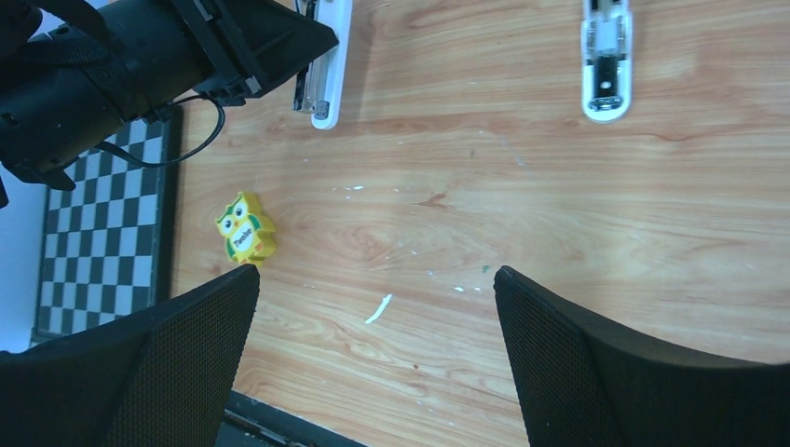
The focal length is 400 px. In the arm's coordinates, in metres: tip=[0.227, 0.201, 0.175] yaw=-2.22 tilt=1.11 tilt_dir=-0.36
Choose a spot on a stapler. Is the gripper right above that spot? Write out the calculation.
Stapler: at (607, 25)
Spot straight below the gripper: (497, 280)
Gap right in the picture ≈ 0.084 m
Gap up in the picture ≈ 0.154 m
Picture right, in the arm's axes = (cos(yaw), sin(yaw)) = (cos(-2.22), sin(-2.22)) = (-0.605, -0.797)
Picture up, in the arm's axes = (-sin(yaw), cos(yaw)) = (0.797, -0.605)
Move = gap right × picture right + gap up × picture up = 0.084 × (-0.605, -0.797) + 0.154 × (0.797, -0.605) = (0.072, -0.160) m
Target = tip + move = (0.227, 0.201) + (0.072, -0.160) = (0.299, 0.041) m
Distance to move = √(0.072² + (-0.160)²) = 0.175 m
Lined up (within 0.02 m)? 0.175 ≥ 0.02, so no
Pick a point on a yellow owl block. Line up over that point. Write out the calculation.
Yellow owl block: at (245, 227)
Spot straight below the gripper: (497, 280)
Gap right in the picture ≈ -0.240 m
Gap up in the picture ≈ 0.054 m
Picture right, in the arm's axes = (cos(yaw), sin(yaw)) = (cos(-2.22), sin(-2.22)) = (-0.605, -0.797)
Picture up, in the arm's axes = (-sin(yaw), cos(yaw)) = (0.797, -0.605)
Move = gap right × picture right + gap up × picture up = -0.240 × (-0.605, -0.797) + 0.054 × (0.797, -0.605) = (0.188, 0.159) m
Target = tip + move = (0.227, 0.201) + (0.188, 0.159) = (0.415, 0.360) m
Distance to move = √(0.188² + 0.159²) = 0.246 m
Lined up before moving (within 0.02 m)? 0.246 ≥ 0.02, so no
